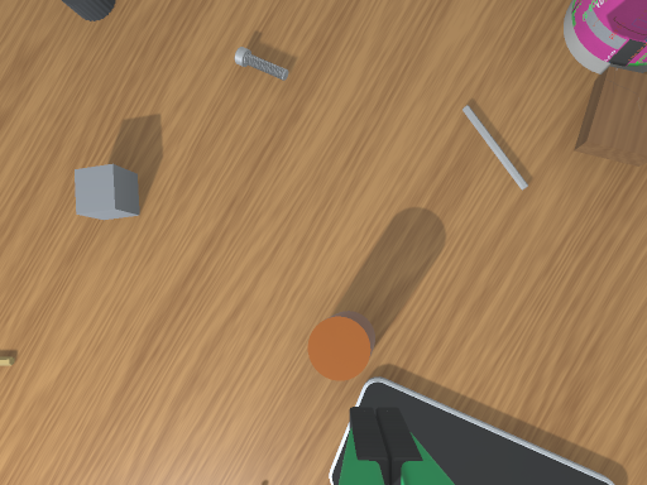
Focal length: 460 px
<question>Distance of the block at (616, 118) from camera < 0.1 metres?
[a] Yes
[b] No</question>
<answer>[b]</answer>
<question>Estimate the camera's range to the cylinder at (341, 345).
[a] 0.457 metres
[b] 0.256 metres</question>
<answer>[b]</answer>
